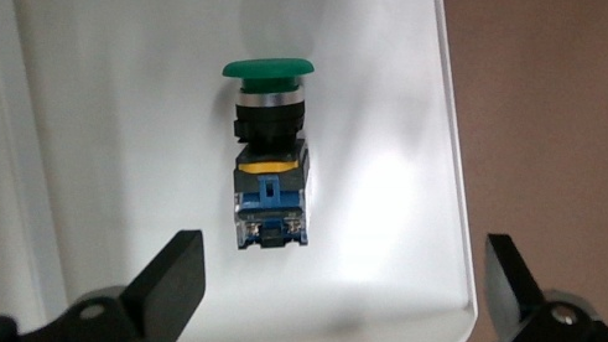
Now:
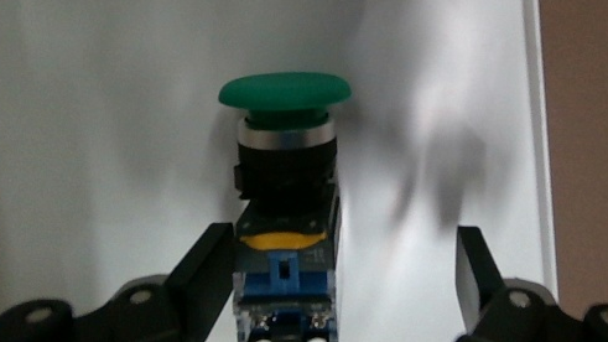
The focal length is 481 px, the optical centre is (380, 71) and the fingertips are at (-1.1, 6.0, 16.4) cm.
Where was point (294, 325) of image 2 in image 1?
[276, 229]
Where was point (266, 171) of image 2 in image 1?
[257, 121]
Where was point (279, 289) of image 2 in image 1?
[266, 203]
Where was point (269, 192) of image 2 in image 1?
[258, 136]
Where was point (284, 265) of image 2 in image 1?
[269, 186]
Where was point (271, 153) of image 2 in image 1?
[259, 109]
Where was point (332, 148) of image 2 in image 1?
[302, 107]
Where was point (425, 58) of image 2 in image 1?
[367, 46]
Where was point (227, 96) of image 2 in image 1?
[228, 71]
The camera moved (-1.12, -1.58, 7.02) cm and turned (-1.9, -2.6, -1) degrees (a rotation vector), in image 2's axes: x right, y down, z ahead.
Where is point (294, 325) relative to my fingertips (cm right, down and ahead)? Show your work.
In image 1: (276, 229)
Lens distortion: small
Corrected for the turn = (276, 229) rotated by (1.9, 2.6, 1) degrees = (297, 209)
Parallax in y = 209 − 325 = -116 px
Pixels from centre = 209 − 71 = 138 px
Depth = (focal length × move down − pixels from centre × move ahead) ÷ parallax = (481 × (-1.58) − 138 × 7.02) ÷ (-116) = (-759.98 − 968.76) ÷ (-116) = -1728.74 ÷ (-116) = 14.9 cm
Right of the camera = (x − centre x) × depth ÷ focal length = (294 − 380) × 14.9 ÷ 481 = -2.7 cm
Down from the camera = (y − centre y) × depth ÷ focal length = (325 − 71) × 14.9 ÷ 481 = 7.9 cm
Offset = (right, down, depth) − fingertips = (-2.7, 7.9, 14.9) − (-1.1, 6.0, 16.4) = (-1.6, 1.9, -1.5) cm
Is that point where the fingertips would close? maybe
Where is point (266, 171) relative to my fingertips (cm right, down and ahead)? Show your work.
In image 1: (257, 121)
Lens distortion: small
Corrected for the turn = (257, 121) rotated by (1.9, 2.6, 1) degrees = (280, 103)
Parallax in y = 103 − 171 = -68 px
Pixels from centre = 103 − 71 = 32 px
Depth = (focal length × move down − pixels from centre × move ahead) ÷ parallax = (481 × (-1.58) − 32 × 7.02) ÷ (-68) = (-759.98 − 224.64) ÷ (-68) = -984.62 ÷ (-68) = 14.5 cm
Right of the camera = (x − centre x) × depth ÷ focal length = (266 − 380) × 14.5 ÷ 481 = -3.4 cm
Down from the camera = (y − centre y) × depth ÷ focal length = (171 − 71) × 14.5 ÷ 481 = 3.0 cm
Offset = (right, down, depth) − fingertips = (-3.4, 3.0, 14.5) − (-1.1, 6.0, 16.4) = (-2.3, -3.0, -1.9) cm
Is that point where the fingertips would close? no
